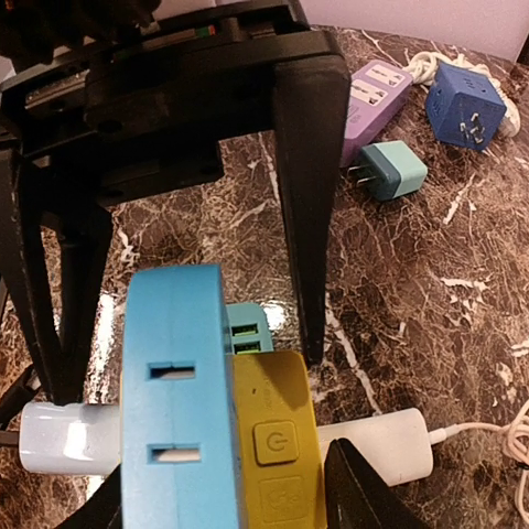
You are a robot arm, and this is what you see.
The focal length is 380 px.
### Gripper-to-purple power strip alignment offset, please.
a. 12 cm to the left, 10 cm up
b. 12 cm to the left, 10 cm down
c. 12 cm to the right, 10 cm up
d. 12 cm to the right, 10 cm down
c. 12 cm to the right, 10 cm up

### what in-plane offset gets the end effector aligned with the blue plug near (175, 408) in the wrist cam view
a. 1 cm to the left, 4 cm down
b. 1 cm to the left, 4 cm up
b. 1 cm to the left, 4 cm up

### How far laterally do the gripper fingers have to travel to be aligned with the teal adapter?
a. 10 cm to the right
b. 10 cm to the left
a. 10 cm to the right

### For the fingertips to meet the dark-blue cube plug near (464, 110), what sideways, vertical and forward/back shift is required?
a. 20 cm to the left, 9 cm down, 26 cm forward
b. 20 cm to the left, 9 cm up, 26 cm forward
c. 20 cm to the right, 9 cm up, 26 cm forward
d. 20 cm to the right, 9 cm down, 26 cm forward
c. 20 cm to the right, 9 cm up, 26 cm forward

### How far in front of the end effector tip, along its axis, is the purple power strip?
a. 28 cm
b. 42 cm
a. 28 cm

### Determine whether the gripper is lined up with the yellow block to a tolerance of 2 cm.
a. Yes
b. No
a. Yes

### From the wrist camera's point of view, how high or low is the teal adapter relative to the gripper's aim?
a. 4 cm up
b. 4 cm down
a. 4 cm up

